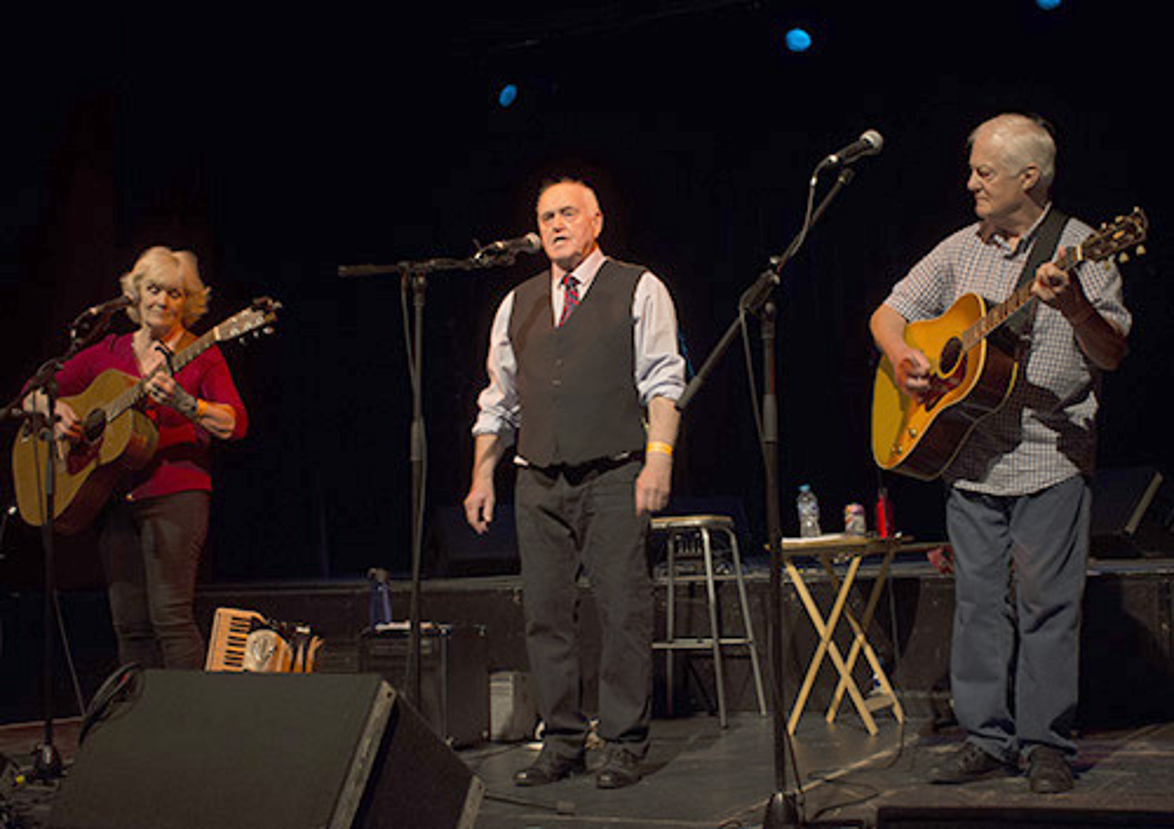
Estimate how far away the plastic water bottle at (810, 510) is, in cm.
509.0
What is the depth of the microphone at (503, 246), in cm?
350.6
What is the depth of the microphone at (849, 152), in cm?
303.7
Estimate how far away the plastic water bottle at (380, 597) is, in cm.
504.1
